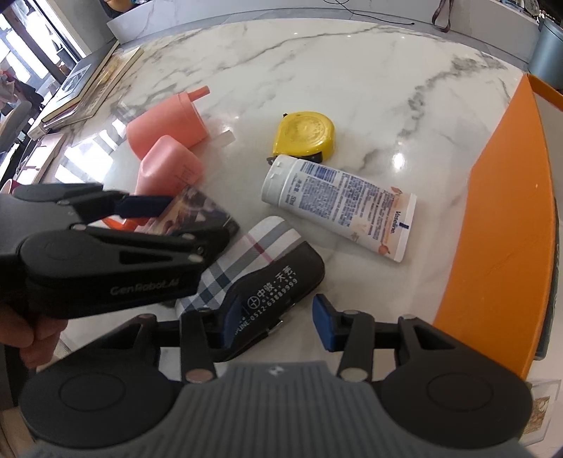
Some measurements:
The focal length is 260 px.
Could you estimate how far the surface at (x=355, y=121) is from the camera? -> 0.232 m
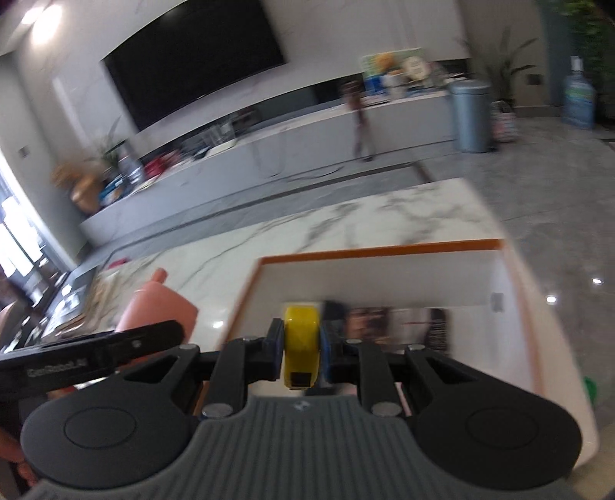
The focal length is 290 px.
Could you estimate how far the surface at (x=351, y=357) is from the camera? -> 0.092 m
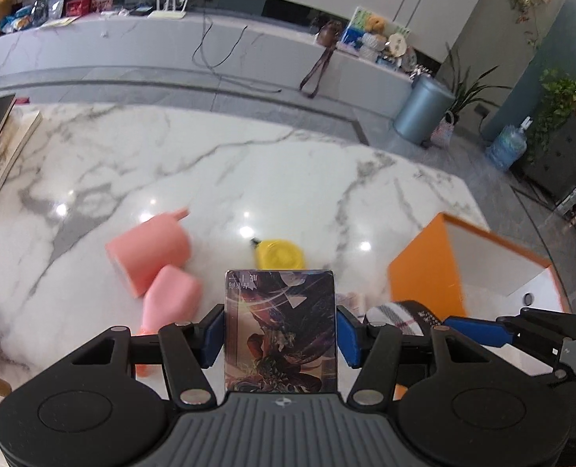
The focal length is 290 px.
Could you estimate how far the surface at (x=218, y=92) is from the camera? -> 1.348 m
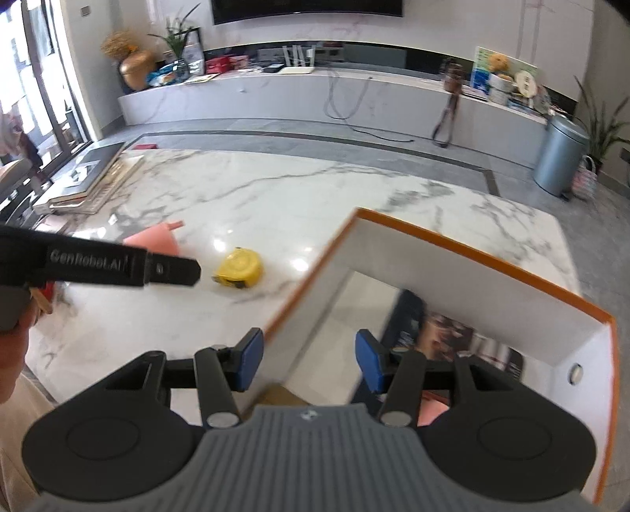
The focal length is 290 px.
Could you estimate how far the surface at (x=492, y=281) is from the camera? -> 0.237 m
